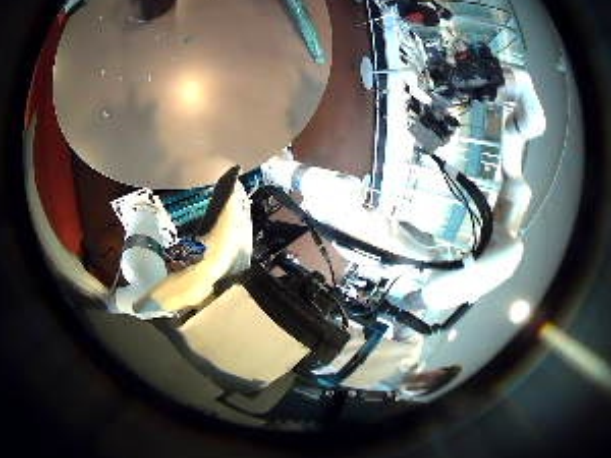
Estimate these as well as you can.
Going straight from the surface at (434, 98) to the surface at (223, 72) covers 420 millimeters.
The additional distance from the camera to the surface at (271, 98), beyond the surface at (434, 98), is 157 millimeters.
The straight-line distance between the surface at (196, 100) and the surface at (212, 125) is 64 millimeters.
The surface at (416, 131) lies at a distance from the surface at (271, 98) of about 350 millimeters.
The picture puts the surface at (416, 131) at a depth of 178 millimeters.
